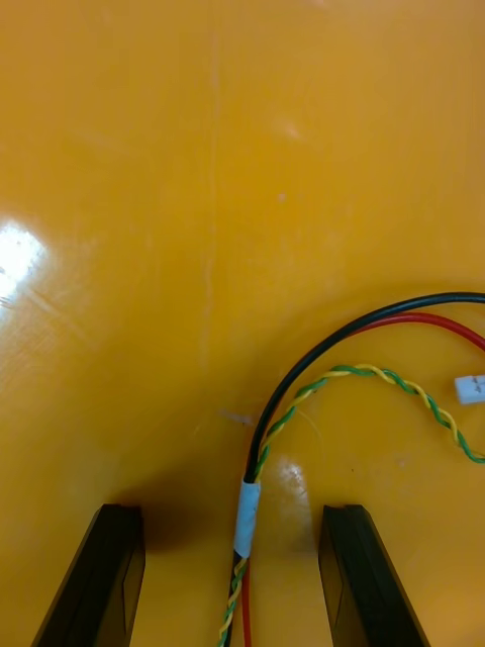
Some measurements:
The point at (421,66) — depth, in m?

0.066 m.

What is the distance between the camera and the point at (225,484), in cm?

9.8 cm.

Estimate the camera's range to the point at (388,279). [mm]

79 mm.

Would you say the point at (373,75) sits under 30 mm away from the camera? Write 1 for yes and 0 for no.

0

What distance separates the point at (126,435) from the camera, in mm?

94 mm.

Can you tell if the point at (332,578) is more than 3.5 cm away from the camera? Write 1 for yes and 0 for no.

1

